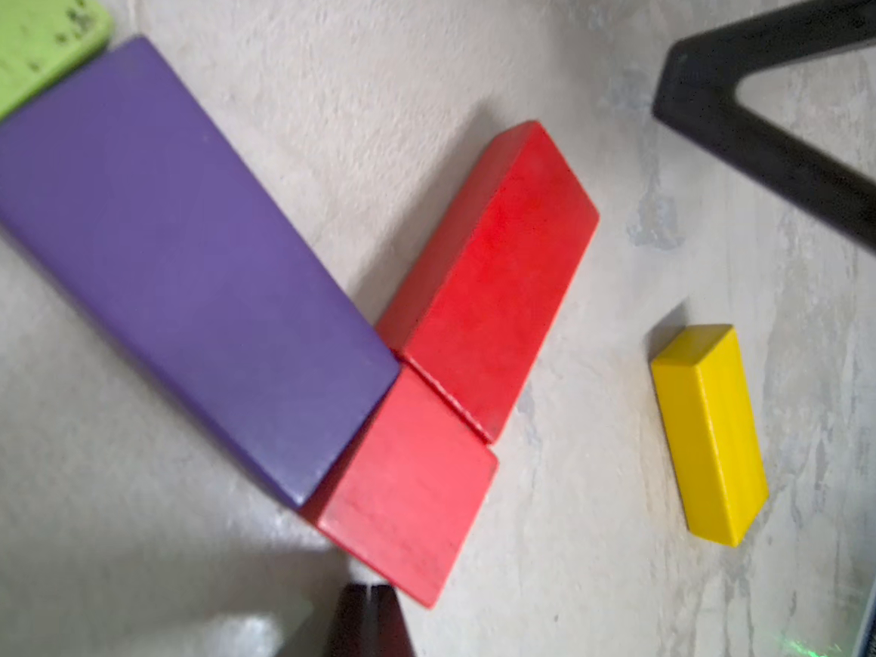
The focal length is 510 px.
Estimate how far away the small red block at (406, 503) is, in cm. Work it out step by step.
Actual size ≈ 2.9 cm
Edge pixels: (364, 563), (464, 422)
Size in the image = √((464 - 364)² + (563 - 422)²) = 173 px
Distance = focal length × actual size / size in the image = 510 × 2.9 / 173 = 8.5 cm
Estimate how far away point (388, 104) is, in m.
0.105
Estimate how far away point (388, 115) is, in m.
0.105
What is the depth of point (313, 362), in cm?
7.7
